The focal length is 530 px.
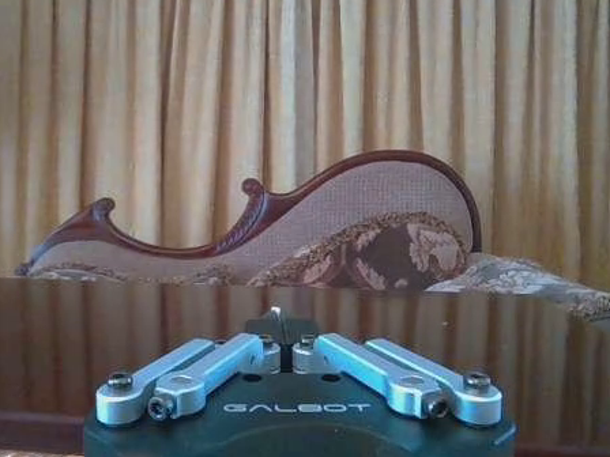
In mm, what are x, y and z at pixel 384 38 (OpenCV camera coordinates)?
(363, -874, 2450)

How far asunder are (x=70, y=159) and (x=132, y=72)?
0.516m

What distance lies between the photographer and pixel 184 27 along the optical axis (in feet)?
7.962

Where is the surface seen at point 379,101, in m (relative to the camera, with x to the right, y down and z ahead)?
(0.338, -0.589, 2.477)

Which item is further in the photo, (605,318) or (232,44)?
(232,44)

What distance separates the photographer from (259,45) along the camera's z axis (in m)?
2.405

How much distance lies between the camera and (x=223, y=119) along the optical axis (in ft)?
8.070

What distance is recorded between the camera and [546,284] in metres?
1.323

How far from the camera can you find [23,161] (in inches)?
96.68

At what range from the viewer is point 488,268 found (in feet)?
5.306

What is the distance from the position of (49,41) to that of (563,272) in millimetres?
2587

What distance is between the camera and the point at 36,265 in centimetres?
189.3

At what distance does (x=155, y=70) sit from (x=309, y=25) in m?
0.740

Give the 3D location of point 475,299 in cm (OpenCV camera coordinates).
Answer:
(21.7, 9.1, 71.0)

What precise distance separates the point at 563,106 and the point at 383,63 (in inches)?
31.89

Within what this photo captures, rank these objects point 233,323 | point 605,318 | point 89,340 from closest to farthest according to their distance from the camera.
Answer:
point 89,340 → point 233,323 → point 605,318

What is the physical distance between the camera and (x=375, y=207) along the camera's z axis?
1.869m

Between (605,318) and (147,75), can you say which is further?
(147,75)

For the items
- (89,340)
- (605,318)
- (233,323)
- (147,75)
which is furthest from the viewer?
(147,75)

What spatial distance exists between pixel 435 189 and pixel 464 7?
1.050 meters

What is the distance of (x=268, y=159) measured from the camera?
245.9 cm

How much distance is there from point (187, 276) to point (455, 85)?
151.1 cm
